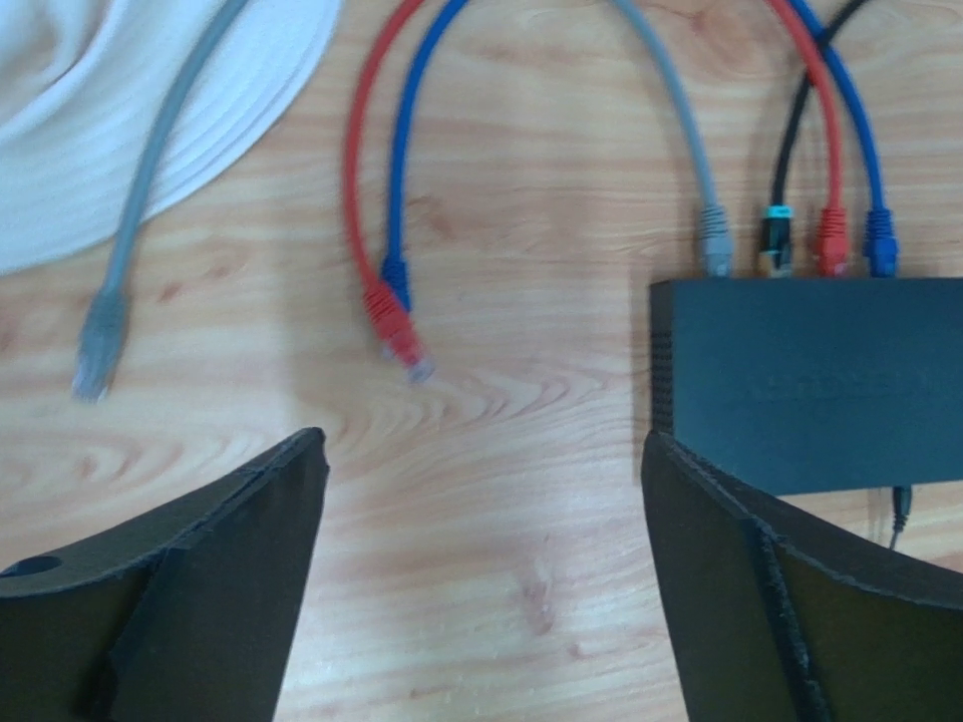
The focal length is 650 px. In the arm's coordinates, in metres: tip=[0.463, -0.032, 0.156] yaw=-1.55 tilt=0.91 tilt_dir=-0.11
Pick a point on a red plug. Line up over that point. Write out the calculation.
Red plug: pixel (390, 319)
Where the gripper would land: (432, 416)
Error right in the image ≈ -0.019 m
Error up in the image ≈ 0.040 m
Image right, in the arm's axes = (cos(yaw), sin(yaw)) = (cos(-1.55), sin(-1.55)) = (0.021, -1.000)
Image up, in the arm's axes = (-sin(yaw), cos(yaw)) = (1.000, 0.021)
Move = error right × image right + error up × image up = -0.019 × (0.021, -1.000) + 0.040 × (1.000, 0.021) = (0.040, 0.020) m
Target = tip + move = (0.463, -0.032) + (0.040, 0.020) = (0.503, -0.012) m
Length of the move = √(0.040² + 0.020²) = 0.045 m
Lined up to begin with (within 0.02 m)? 0.045 ≥ 0.02, so no
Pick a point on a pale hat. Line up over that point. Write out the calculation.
Pale hat: pixel (2, 91)
Where the gripper would land: (432, 416)
Error right in the image ≈ -0.147 m
Error up in the image ≈ 0.109 m
Image right, in the arm's axes = (cos(yaw), sin(yaw)) = (cos(-1.55), sin(-1.55)) = (0.021, -1.000)
Image up, in the arm's axes = (-sin(yaw), cos(yaw)) = (1.000, 0.021)
Move = error right × image right + error up × image up = -0.147 × (0.021, -1.000) + 0.109 × (1.000, 0.021) = (0.106, 0.149) m
Target = tip + move = (0.463, -0.032) + (0.106, 0.149) = (0.569, 0.117) m
Length of the move = √(0.106² + 0.149²) = 0.183 m
Lined up to begin with (within 0.02 m)? 0.183 ≥ 0.02, so no
